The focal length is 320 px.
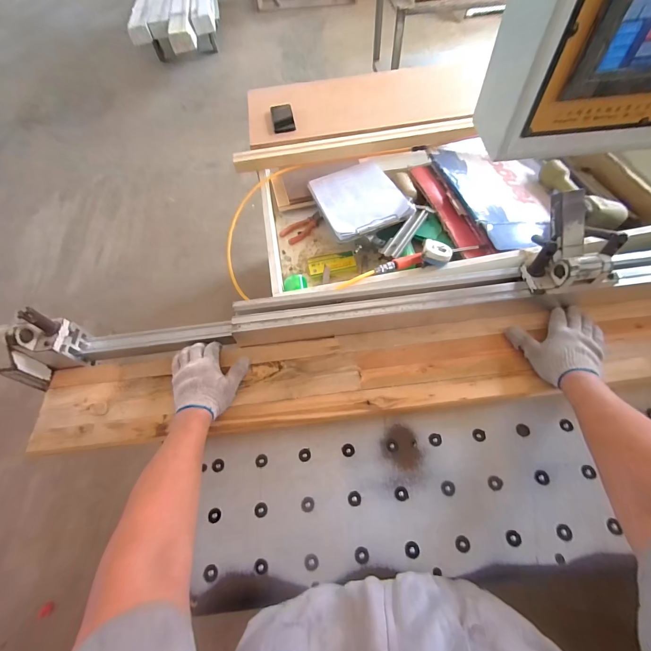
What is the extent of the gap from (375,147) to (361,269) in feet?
1.452

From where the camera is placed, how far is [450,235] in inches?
31.64

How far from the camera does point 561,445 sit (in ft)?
1.745

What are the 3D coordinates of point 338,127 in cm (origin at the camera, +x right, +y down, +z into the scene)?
(4.6, -67.7, 108.9)

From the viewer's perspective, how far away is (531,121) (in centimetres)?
45.3

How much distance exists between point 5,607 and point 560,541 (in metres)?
1.962

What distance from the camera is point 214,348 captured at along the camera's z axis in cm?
60.0

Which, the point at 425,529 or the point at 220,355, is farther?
the point at 220,355

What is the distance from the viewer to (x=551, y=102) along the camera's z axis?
433mm

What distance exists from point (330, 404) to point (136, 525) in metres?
0.321

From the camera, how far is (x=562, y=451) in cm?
52.7

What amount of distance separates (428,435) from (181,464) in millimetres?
392

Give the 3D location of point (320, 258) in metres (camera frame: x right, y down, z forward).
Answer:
(-0.014, -0.177, 0.843)

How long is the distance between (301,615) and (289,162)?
3.452ft

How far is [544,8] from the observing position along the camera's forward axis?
36.0 centimetres

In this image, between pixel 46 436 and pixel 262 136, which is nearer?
pixel 46 436

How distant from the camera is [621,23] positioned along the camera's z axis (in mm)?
363

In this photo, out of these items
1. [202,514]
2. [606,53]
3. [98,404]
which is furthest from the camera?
[98,404]

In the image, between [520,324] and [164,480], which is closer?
[164,480]

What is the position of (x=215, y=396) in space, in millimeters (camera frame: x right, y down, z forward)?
(-185, 118, 533)

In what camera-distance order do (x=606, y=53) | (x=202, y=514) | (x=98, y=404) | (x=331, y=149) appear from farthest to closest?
(x=331, y=149), (x=98, y=404), (x=202, y=514), (x=606, y=53)

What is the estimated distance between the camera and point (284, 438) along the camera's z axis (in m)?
0.564

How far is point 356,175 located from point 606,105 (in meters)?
0.611
